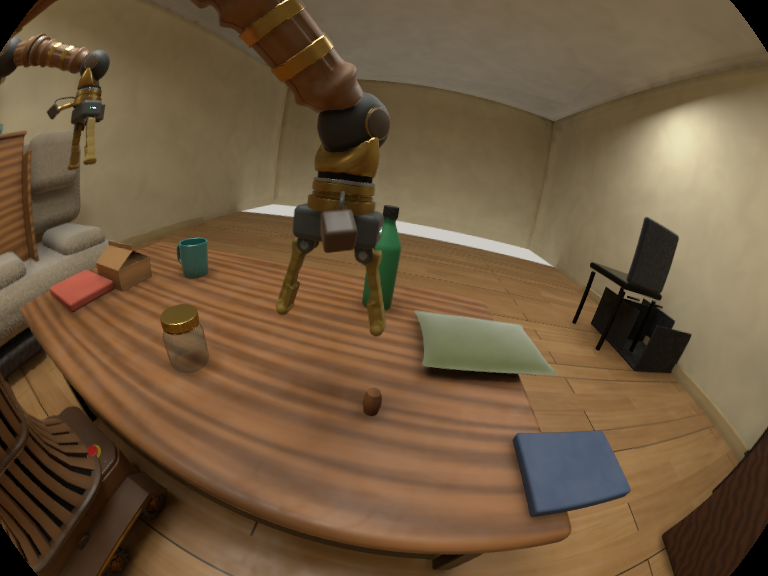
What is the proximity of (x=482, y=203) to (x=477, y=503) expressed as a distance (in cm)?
513.8

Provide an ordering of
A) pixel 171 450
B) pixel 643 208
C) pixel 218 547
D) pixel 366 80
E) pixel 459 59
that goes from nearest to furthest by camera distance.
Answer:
pixel 171 450 < pixel 218 547 < pixel 643 208 < pixel 459 59 < pixel 366 80

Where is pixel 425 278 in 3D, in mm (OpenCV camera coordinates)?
(348, -80, 2258)

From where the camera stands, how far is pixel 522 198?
4544 millimetres

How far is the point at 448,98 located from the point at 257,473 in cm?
545.1

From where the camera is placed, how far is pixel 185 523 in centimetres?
35.8

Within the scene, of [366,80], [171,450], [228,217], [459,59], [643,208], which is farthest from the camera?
[366,80]

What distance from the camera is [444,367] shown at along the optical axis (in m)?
0.431

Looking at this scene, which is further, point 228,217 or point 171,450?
point 228,217

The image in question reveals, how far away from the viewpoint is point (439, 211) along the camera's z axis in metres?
4.871

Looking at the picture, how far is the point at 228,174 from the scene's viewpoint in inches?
137.19

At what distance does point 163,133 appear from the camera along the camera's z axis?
1.997m

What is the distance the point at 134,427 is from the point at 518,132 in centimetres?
571.4

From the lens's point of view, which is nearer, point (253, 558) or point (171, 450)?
point (171, 450)

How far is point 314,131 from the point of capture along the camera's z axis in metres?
4.542

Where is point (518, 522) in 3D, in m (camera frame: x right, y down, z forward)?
(0.153, 0.266, 0.199)

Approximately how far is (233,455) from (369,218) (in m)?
0.306

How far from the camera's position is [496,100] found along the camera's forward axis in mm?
3855

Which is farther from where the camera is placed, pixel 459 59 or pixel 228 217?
pixel 228 217

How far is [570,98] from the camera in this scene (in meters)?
2.655

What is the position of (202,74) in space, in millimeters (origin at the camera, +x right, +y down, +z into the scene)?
(-2312, -2719, 2133)

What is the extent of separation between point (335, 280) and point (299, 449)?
53.7cm

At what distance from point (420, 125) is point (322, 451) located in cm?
516.9
